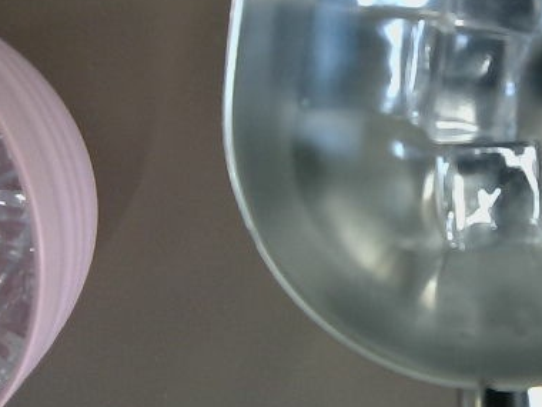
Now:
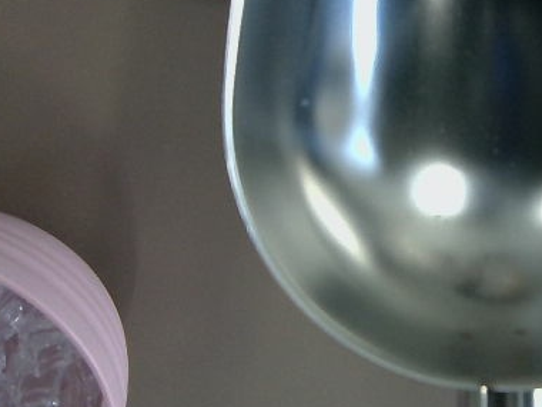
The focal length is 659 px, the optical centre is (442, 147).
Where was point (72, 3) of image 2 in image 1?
out of view
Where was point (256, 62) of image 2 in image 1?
moved
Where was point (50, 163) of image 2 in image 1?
[90, 29]
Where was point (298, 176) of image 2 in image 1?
moved
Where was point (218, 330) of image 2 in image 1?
[206, 287]
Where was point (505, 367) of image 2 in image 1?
moved
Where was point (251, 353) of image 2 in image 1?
[234, 329]
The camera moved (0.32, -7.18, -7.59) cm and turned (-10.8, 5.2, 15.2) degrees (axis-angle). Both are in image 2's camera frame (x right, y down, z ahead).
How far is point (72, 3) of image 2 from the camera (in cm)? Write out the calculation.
Same point in image 1: out of view, so can't triangulate
Depth by eye ≈ 33.6 cm
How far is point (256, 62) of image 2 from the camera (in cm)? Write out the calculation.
Same point in image 1: it moved, so can't triangulate
Depth by eye ≈ 10.7 cm
